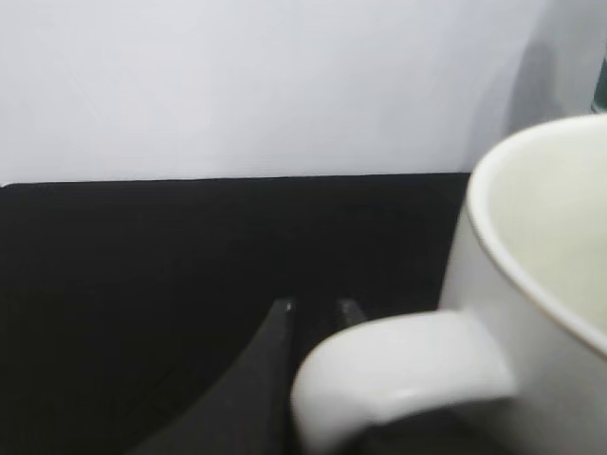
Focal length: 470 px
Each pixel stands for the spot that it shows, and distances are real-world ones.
**Question:** distance from the point at (192,132) to the point at (288,140)?
**Answer:** About 51 millimeters.

**Question:** distance from the point at (196,179) to the point at (170,18)?
**Answer:** About 86 millimeters.

**Question:** distance from the point at (482,28) to the point at (135,63)?
**Answer:** About 165 millimeters.

**Question:** How far into the scene is the point at (135,63), counting from the camera?
**Answer:** About 231 millimeters.

**Question:** depth from camera for the point at (288,140)
**Answer:** About 248 millimeters.

**Question:** What's the z-distance of the point at (170,18) from the camera?
**Answer:** About 221 millimeters.

**Question:** Which object lies further away from the lens, the point at (482,28) or the point at (196,179)?
**Answer:** The point at (196,179).

